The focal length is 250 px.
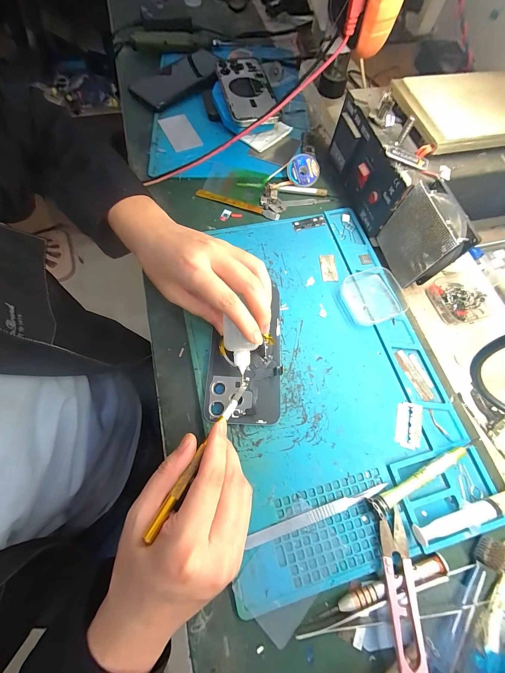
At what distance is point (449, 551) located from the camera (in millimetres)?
214

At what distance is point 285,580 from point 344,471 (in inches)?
3.88

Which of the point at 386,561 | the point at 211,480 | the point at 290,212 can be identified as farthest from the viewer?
the point at 290,212

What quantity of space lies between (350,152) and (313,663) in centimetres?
50.6

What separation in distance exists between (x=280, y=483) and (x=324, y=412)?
7.8 cm

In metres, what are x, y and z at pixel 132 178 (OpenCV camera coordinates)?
(-0.127, -0.167, 0.261)

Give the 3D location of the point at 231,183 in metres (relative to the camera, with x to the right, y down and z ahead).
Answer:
(-0.030, -0.223, 0.359)

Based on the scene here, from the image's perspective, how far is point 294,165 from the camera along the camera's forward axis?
35.1cm

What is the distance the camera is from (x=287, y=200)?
1.158 feet

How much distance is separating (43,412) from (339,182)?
17.99 inches

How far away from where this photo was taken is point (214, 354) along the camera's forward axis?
0.862 feet

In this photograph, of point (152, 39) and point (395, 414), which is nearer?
point (395, 414)

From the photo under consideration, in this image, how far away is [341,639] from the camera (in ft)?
0.625

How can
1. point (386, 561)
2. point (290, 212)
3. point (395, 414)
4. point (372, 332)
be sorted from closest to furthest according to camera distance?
point (386, 561) → point (395, 414) → point (372, 332) → point (290, 212)

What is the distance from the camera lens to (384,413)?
9.88 inches

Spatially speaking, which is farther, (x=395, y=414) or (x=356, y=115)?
(x=356, y=115)

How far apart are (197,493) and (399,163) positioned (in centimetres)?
35.7

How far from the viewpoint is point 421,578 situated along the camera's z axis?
0.652 feet

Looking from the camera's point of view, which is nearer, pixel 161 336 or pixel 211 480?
pixel 211 480

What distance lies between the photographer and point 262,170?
14.19 inches

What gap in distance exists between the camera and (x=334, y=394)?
0.257 meters

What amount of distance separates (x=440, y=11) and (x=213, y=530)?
0.828 meters

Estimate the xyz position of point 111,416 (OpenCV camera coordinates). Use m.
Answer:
(-0.197, 0.112, 0.346)
